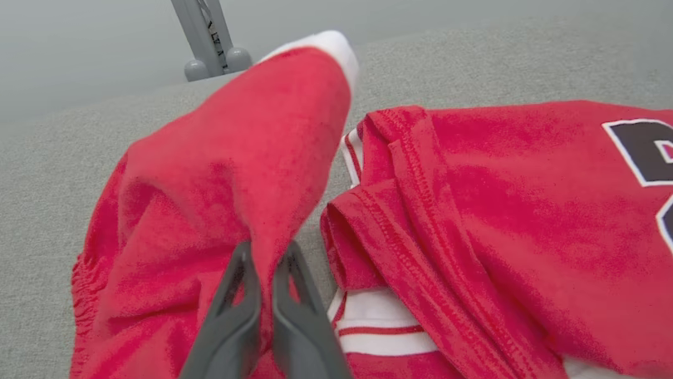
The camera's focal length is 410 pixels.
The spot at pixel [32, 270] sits 9.5 inches from the camera.
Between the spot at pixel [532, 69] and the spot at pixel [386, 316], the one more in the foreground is the spot at pixel [386, 316].
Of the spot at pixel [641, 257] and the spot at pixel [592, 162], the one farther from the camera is the spot at pixel [592, 162].
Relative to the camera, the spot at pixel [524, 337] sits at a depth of 7.2 inches.
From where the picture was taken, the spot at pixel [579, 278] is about 7.4 inches away.
